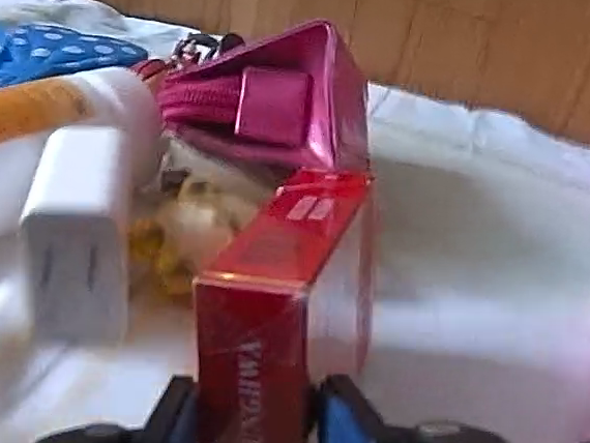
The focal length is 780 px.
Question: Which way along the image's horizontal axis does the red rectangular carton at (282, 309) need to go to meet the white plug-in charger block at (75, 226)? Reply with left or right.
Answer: left

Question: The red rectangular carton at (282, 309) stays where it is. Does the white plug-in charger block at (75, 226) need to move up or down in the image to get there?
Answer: down

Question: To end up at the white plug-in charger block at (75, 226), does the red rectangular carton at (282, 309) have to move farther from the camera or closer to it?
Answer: farther

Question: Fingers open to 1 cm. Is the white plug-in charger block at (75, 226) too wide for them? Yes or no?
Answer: yes

